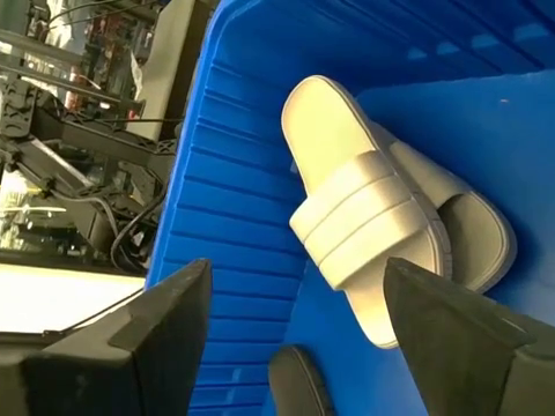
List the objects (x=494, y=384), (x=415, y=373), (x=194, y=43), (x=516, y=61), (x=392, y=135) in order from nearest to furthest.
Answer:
(x=494, y=384) < (x=415, y=373) < (x=516, y=61) < (x=392, y=135) < (x=194, y=43)

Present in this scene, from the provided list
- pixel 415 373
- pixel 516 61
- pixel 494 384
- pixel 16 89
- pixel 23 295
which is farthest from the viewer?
pixel 23 295

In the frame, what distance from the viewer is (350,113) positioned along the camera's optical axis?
1.114 feet

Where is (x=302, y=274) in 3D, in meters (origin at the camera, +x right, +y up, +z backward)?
(0.033, -0.090, -0.507)

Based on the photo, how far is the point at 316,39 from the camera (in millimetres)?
365

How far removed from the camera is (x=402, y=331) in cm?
9.6

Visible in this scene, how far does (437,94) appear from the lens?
375mm

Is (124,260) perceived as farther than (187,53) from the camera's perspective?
No

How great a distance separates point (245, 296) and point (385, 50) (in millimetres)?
321

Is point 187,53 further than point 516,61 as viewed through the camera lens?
Yes

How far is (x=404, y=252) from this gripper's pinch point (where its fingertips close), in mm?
213

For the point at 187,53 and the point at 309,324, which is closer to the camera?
the point at 309,324

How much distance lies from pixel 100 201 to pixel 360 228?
332mm

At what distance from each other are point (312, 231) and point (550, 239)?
176 millimetres

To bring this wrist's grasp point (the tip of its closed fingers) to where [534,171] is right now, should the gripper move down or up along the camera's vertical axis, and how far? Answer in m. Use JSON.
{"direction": "up", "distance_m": 0.046}

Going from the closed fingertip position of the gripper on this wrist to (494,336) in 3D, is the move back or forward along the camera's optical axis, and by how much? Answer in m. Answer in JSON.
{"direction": "back", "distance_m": 0.046}

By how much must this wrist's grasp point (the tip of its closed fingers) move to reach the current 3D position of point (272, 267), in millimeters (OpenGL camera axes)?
(-14, -58, -375)

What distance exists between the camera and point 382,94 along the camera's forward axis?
0.439 m

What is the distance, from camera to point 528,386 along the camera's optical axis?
0.057 m

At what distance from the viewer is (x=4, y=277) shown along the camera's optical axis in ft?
10.170

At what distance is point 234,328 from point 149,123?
2.375 feet

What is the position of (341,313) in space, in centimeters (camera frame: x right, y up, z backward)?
(7.3, -12.2, -43.3)

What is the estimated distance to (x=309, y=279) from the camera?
1.627ft

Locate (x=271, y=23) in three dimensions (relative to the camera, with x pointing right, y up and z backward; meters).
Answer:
(-0.006, 0.178, -0.360)

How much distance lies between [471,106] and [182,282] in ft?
1.113

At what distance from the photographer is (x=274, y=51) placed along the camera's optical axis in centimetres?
41.1

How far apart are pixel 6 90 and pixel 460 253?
612 millimetres
